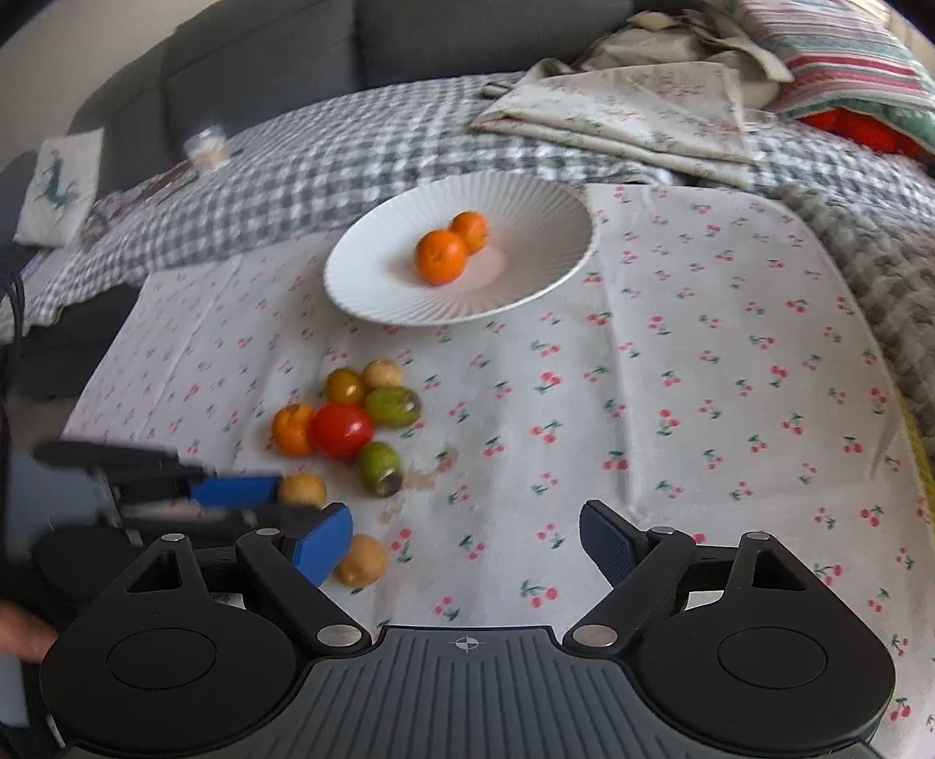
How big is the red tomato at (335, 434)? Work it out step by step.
True size ≈ 3.5 cm
Edges: (322, 450), (359, 407)
Apparent size = √((359 - 322)² + (450 - 407)²) = 57 px
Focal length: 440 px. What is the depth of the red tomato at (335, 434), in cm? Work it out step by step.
Distance = focal length × true size / apparent size = 440 × 3.5 / 57 = 27.0 cm
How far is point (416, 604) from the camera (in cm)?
20.3
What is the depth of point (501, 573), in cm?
20.5
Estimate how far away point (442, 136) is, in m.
0.431
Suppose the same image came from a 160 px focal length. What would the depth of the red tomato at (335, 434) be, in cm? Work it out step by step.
Distance = focal length × true size / apparent size = 160 × 3.5 / 57 = 9.8 cm
